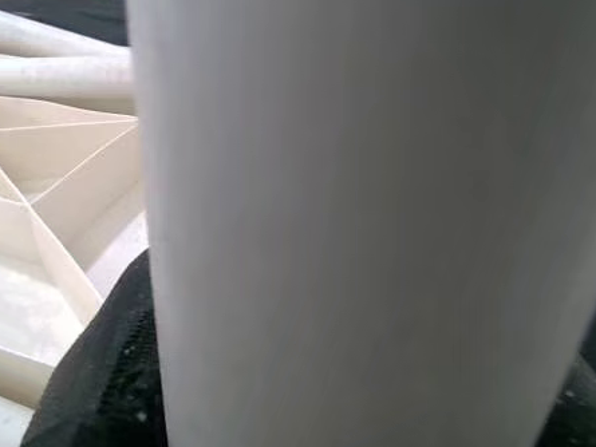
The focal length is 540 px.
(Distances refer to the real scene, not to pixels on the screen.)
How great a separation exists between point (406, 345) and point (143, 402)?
2.9cm

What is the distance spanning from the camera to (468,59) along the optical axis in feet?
0.140

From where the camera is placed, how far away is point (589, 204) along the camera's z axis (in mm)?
52

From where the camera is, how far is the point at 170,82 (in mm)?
49

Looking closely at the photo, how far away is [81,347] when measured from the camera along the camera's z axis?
68 mm

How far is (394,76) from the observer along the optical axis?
1.70 inches

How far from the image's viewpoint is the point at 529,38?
42 millimetres

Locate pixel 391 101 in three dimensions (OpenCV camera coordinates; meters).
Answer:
(0.008, -0.010, 0.044)

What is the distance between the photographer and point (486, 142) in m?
0.046

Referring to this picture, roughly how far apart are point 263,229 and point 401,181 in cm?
1.3

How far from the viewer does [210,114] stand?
0.048 metres

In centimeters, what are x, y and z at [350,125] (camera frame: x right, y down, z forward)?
(0.4, -0.8, 4.5)

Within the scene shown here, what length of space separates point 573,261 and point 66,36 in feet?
1.211

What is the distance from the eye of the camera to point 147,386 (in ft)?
0.199

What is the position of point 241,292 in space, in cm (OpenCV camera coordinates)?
(-0.6, 0.7, 5.5)
